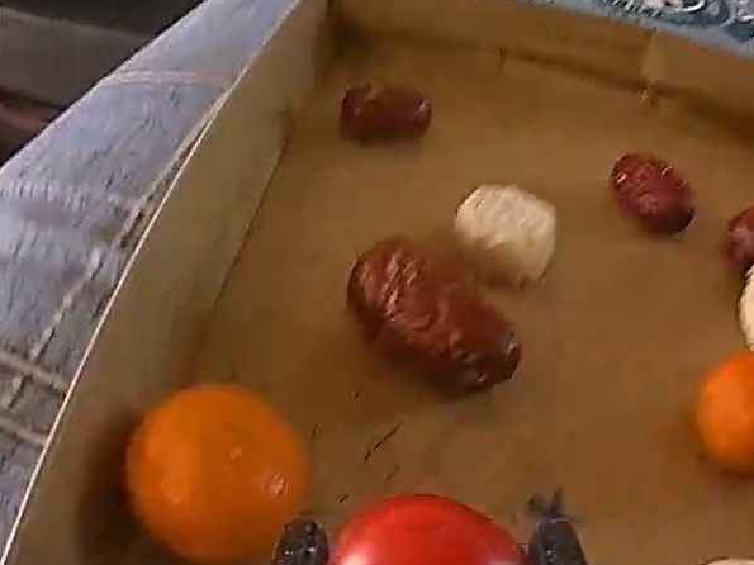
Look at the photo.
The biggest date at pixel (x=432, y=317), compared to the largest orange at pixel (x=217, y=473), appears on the right side in the image.
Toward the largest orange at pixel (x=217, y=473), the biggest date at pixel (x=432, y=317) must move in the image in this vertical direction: down.
